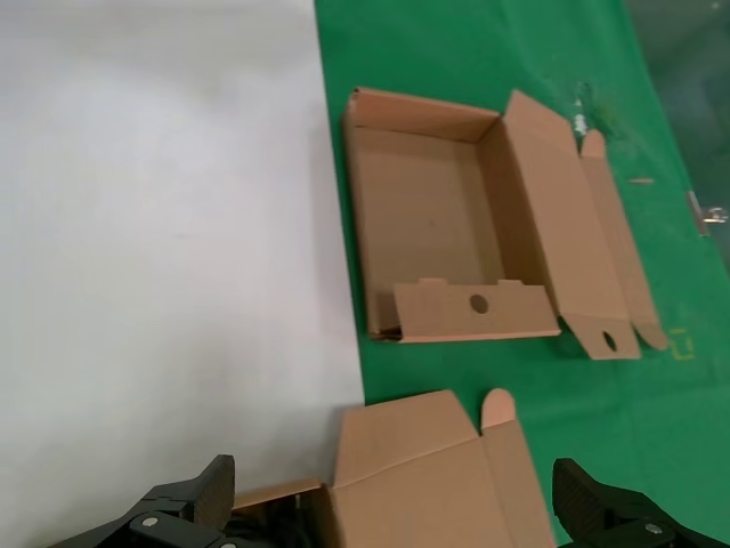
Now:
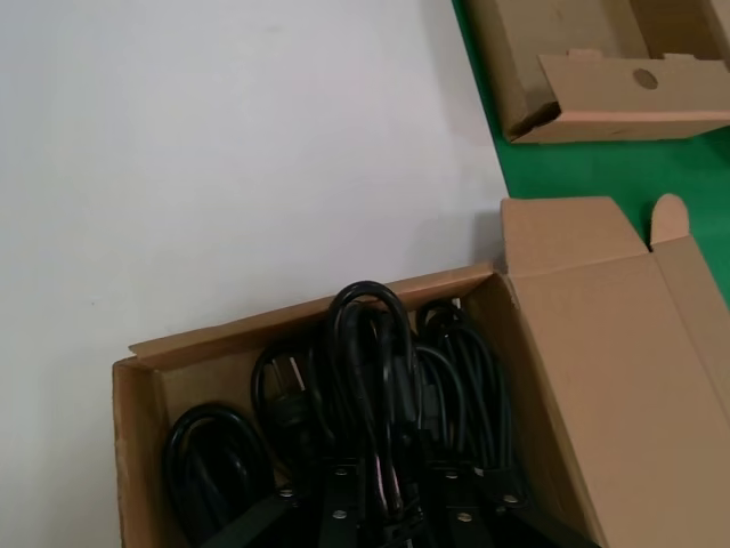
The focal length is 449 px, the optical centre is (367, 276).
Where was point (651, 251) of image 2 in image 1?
[481, 435]
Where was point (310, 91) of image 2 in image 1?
[204, 294]
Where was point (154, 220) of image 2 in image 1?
[41, 414]
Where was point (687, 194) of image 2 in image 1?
[518, 383]
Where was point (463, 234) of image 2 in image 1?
[319, 425]
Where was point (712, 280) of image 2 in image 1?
[529, 459]
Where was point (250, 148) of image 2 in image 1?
[141, 347]
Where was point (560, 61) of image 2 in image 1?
[410, 289]
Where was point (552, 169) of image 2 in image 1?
[407, 362]
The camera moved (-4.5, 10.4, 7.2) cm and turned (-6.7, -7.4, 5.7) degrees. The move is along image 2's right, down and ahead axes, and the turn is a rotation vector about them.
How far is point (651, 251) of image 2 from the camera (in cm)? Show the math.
Match in image 1: (481, 435)
Lens distortion: small
Corrected for the turn = (481, 435) rotated by (6.7, 7.4, -5.7) degrees = (553, 369)
Parallax in y = 369 - 251 = 118 px
Pixels from centre = 369 - 276 = 93 px
Depth = (focal length * move down - pixels from centre * move ahead) / parallax = (449 * 10.4 - 93 * 7.2) / 118 = (4669.6 - 669.6) / 118 = 4000 / 118 = 33.9 cm
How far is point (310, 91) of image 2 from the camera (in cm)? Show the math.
Match in image 1: (204, 294)
Lens distortion: small
Corrected for the turn = (204, 294) rotated by (6.7, 7.4, -5.7) degrees = (267, 254)
Parallax in y = 254 - 91 = 163 px
Pixels from centre = 254 - 276 = -22 px
Depth = (focal length * move down - pixels from centre * move ahead) / parallax = (449 * 10.4 - (-22) * 7.2) / 163 = (4669.6 - (-158.4)) / 163 = 4828 / 163 = 29.6 cm
